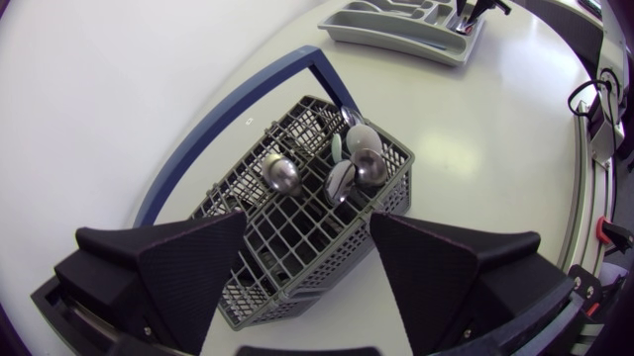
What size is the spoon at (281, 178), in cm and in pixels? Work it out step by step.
Actual size ≈ 3.2 cm
Endpoints: (281, 155), (281, 193)
Apparent size = 193 - 155 = 38 px
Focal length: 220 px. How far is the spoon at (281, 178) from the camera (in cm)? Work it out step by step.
Distance from the camera = focal length × actual size / apparent size = 220 × 3.2 / 38 = 18.5 cm
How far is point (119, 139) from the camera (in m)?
0.490
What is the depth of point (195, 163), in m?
0.504
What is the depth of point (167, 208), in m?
0.472
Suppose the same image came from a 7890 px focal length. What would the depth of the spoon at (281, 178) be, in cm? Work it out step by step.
Distance from the camera = focal length × actual size / apparent size = 7890 × 3.2 / 38 = 664.4 cm
